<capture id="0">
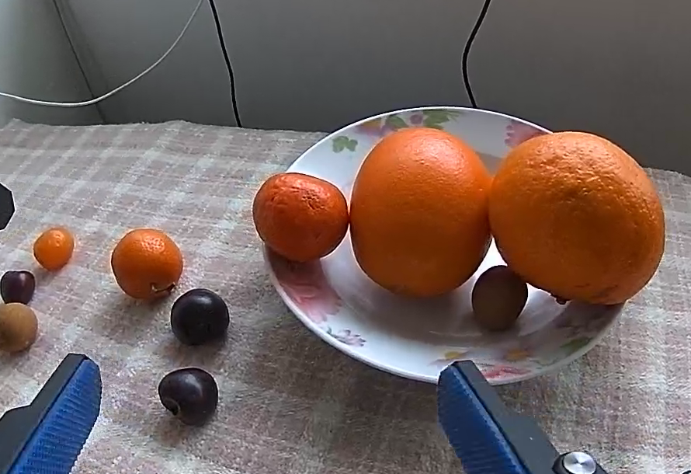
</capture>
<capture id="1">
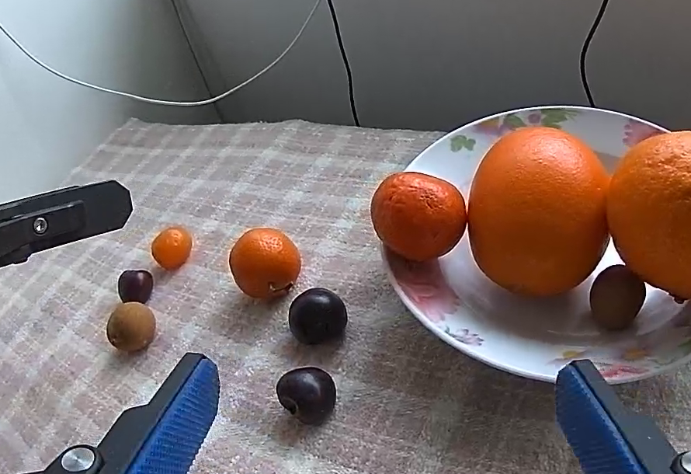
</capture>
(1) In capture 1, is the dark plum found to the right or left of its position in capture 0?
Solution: Right.
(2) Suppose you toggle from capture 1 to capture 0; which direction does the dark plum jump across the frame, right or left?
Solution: Left.
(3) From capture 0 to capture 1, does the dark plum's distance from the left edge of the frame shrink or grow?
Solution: Grow.
